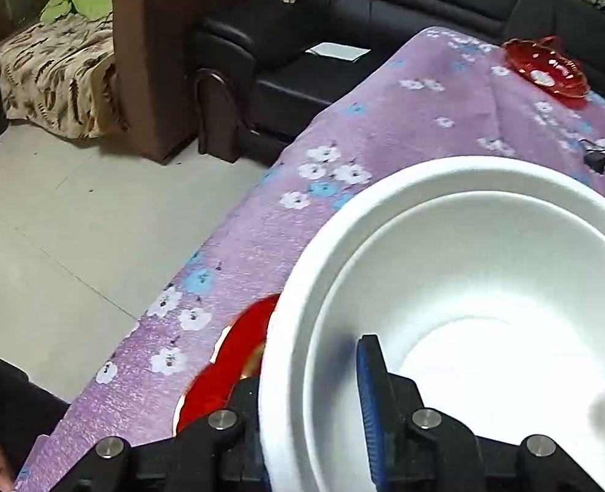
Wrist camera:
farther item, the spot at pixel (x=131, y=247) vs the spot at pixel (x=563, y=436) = the spot at pixel (x=131, y=247)
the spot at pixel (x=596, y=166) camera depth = 34.9 cm
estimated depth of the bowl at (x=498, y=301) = 13.5 cm
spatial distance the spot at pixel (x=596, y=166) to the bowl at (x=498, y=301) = 37.3 cm
